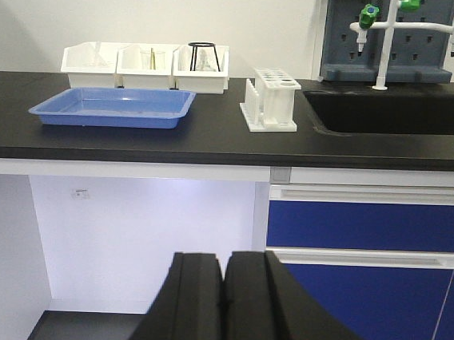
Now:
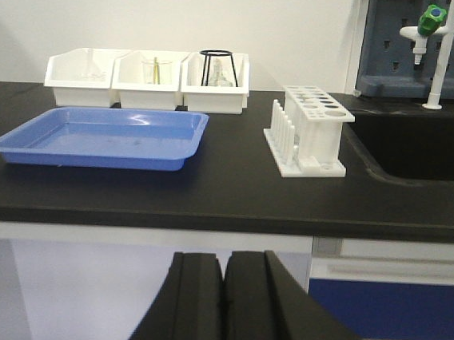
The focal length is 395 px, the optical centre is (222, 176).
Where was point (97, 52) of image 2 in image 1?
[103, 44]
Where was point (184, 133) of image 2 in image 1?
[176, 104]
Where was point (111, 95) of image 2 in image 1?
[116, 79]
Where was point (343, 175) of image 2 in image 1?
[295, 130]
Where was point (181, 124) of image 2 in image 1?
[174, 98]
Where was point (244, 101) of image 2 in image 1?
[225, 84]
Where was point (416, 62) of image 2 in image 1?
[360, 50]
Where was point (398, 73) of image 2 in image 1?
[354, 61]
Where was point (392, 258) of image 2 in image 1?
[326, 184]
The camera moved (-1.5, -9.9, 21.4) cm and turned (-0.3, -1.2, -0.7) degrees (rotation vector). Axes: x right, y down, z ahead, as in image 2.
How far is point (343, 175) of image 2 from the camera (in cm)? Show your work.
Same point in image 1: (295, 130)
Lens distortion: small
With the camera's turn undone = (295, 130) rotated by (0.3, 1.2, 0.7) degrees = (304, 129)
Disparity in y = 129 − 175 = -46 px
Pixels from centre = 129 − 176 = -47 px
Depth = (focal length × move down − pixels from centre × move ahead) / disparity = (395 × (-9.9) − (-47) × 21.4) / (-46) = (-3910.5 − (-1005.8)) / (-46) = -2904.7 / (-46) = 63.1 cm
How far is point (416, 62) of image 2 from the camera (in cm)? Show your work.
Same point in image 1: (360, 50)
Lens distortion: small
With the camera's turn undone = (360, 50) rotated by (0.3, 1.2, 0.7) degrees = (371, 49)
Disparity in x = 371 − 416 = -45 px
Pixels from centre = 371 − 222 = 149 px
Depth = (focal length × move right − pixels from centre × move ahead) / disparity = (395 × (-1.5) − 149 × 21.4) / (-45) = (-592.5 − 3188.6) / (-45) = -3781.1 / (-45) = 84.0 cm
